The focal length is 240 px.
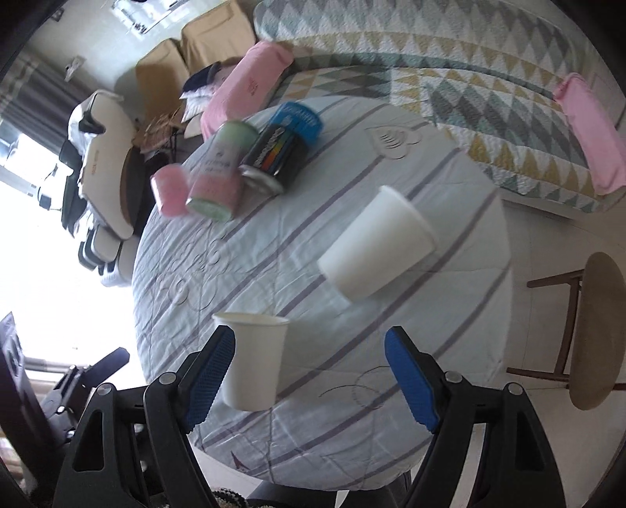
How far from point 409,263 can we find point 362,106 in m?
0.26

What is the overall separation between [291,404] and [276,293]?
0.12 m

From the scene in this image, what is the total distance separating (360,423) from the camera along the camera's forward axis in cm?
19.6

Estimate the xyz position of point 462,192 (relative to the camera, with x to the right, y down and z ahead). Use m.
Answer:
(0.169, -0.083, 0.217)

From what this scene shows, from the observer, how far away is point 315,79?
0.86m

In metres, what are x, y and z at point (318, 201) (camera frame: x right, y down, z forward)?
(0.011, -0.076, 0.273)

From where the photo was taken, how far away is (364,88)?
0.76 meters

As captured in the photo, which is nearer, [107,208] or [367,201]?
[367,201]

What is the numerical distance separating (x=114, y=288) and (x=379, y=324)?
2138mm

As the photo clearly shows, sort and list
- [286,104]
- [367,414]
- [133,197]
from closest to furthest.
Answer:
[367,414]
[286,104]
[133,197]

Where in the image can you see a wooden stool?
(595,328)

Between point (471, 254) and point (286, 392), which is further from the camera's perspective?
point (286, 392)

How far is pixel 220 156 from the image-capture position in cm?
26.9

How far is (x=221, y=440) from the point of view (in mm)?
235

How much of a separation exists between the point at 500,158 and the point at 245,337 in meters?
0.87

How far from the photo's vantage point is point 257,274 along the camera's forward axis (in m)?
0.28

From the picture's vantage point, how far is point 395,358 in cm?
10.3

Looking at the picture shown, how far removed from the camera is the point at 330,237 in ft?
0.84
